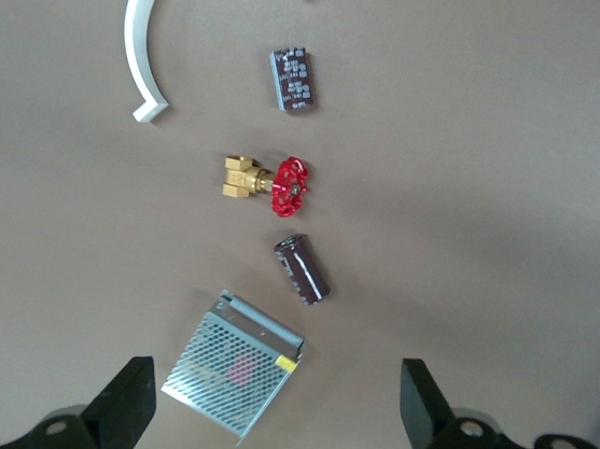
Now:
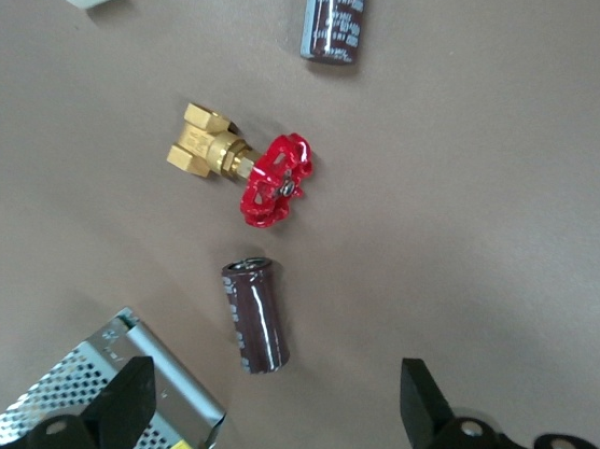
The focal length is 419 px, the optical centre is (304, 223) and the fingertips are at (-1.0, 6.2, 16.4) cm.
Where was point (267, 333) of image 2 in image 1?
[311, 279]
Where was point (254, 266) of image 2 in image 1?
[292, 240]
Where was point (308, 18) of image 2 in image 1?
[277, 90]
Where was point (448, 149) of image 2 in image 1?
[389, 134]
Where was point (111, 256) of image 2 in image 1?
[206, 260]
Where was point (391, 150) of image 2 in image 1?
[353, 146]
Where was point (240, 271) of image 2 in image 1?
[284, 246]
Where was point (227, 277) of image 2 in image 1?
[278, 251]
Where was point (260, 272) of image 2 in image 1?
[296, 243]
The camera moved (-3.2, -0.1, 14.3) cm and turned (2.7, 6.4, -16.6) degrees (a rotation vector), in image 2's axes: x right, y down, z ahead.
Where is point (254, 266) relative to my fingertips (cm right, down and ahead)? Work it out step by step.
Match in image 1: (292, 240)
Lens distortion: small
Corrected for the turn = (292, 240) rotated by (-2.7, -6.4, 16.6) degrees = (238, 249)
Shift in y = 249 - 266 = -17 px
Pixels from centre = 249 - 223 = 26 px
Depth = (focal length * move down - pixels from centre * move ahead) / shift = (419 * (-0.1) - 26 * 14.3) / (-17) = (-41.9 - 371.8) / (-17) = -413.7 / (-17) = 24.3 cm
Right of the camera = (x - centre x) * depth / focal length = (254 - 304) * 24.3 / 419 = -2.9 cm
Down from the camera = (y - centre y) * depth / focal length = (266 - 223) * 24.3 / 419 = 2.5 cm
From the fingertips = (right, down, depth) - fingertips = (-2.9, 2.5, 24.3) - (-1.0, 6.2, 16.4) = (-1.9, -3.7, 7.9) cm
Between the fingers? no
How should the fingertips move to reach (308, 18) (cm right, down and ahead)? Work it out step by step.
Match in image 1: (277, 90)
Lens distortion: small
Corrected for the turn = (277, 90) rotated by (-2.7, -6.4, 16.6) degrees = (267, 101)
Shift in y = 101 - 18 = 83 px
Pixels from centre = 101 - 223 = -122 px
Depth = (focal length * move down - pixels from centre * move ahead) / shift = (419 * (-0.1) - (-122) * 14.3) / 83 = (-41.9 - (-1744.6)) / 83 = 1702.7 / 83 = 20.5 cm
Right of the camera = (x - centre x) * depth / focal length = (308 - 304) * 20.5 / 419 = 0.2 cm
Down from the camera = (y - centre y) * depth / focal length = (18 - 223) * 20.5 / 419 = -10.0 cm
From the fingertips = (right, down, depth) - fingertips = (0.2, -10.0, 20.5) - (-1.0, 6.2, 16.4) = (1.2, -16.2, 4.1) cm
Between the fingers? no
